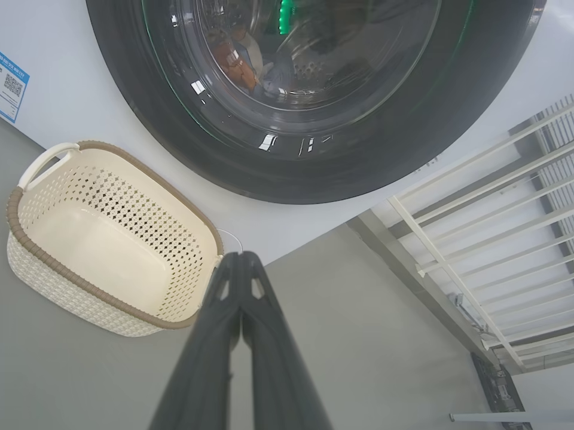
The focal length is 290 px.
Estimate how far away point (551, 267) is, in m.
1.446
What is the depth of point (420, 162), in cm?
36.1
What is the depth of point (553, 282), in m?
1.497
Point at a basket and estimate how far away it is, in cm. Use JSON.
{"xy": [114, 243], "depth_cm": 52.6}
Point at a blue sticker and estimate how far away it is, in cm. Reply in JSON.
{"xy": [2, 85], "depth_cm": 42.3}
